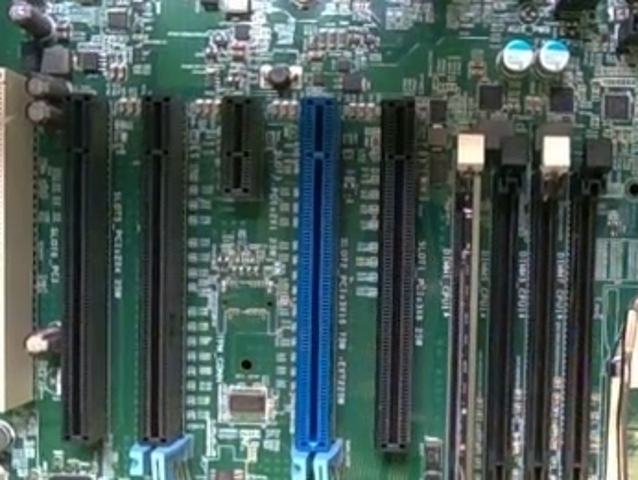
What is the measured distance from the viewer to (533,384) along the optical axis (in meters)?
0.19

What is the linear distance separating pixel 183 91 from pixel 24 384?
8.8 centimetres

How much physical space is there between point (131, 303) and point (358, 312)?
0.06 m

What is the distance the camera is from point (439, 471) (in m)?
0.19

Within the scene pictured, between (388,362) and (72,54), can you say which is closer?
(388,362)

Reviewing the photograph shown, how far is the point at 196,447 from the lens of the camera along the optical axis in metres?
0.20

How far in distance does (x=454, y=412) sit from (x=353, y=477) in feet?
0.11

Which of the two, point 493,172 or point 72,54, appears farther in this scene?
point 72,54

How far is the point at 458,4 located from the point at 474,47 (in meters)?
0.01

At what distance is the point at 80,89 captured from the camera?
0.675ft

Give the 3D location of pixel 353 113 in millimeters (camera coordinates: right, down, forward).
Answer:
(10, -33, 196)

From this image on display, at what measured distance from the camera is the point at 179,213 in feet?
0.65

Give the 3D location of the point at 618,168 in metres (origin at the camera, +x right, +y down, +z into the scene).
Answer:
(0.080, -0.019, 0.186)

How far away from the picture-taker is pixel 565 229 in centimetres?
18.7

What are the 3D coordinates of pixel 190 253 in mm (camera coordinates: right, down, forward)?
(-34, 4, 201)

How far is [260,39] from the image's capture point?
0.655 feet

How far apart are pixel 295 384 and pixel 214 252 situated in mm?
42

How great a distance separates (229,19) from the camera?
0.657 ft

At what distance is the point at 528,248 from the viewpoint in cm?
18.9

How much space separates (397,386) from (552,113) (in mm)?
83
